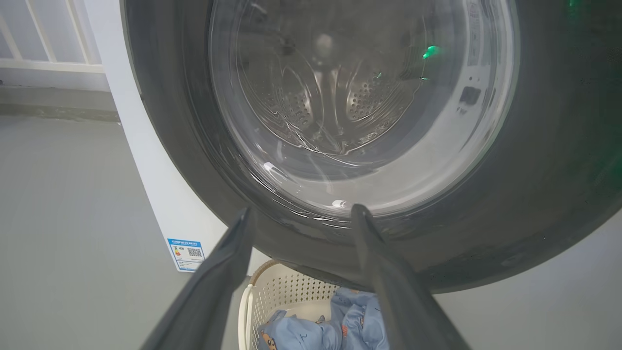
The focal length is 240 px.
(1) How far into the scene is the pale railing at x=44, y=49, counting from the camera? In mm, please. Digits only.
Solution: 929
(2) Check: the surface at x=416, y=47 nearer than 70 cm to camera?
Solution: yep
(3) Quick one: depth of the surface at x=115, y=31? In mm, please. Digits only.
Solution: 261
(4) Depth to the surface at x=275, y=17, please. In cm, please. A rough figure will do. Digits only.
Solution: 28
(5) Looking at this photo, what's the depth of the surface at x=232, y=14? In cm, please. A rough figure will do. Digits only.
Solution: 26
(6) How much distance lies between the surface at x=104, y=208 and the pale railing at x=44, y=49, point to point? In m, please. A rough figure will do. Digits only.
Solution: 0.84
